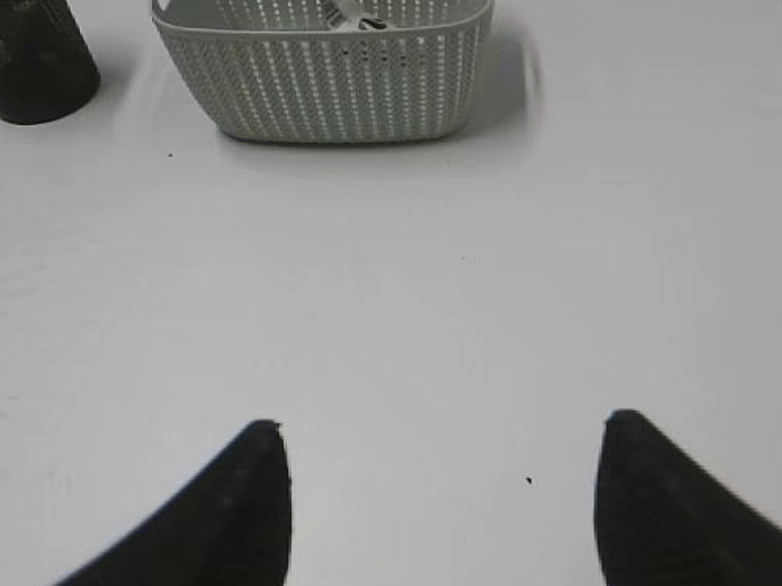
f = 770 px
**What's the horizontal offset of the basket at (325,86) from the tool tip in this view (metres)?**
Just about 0.064 m left.

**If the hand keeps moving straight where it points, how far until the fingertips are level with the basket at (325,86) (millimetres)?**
Still 376 mm.

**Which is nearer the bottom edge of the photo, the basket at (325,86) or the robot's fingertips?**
The robot's fingertips are nearer the bottom of the photo than the basket at (325,86).

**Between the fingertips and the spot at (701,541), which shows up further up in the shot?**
The fingertips are further up in the shot.

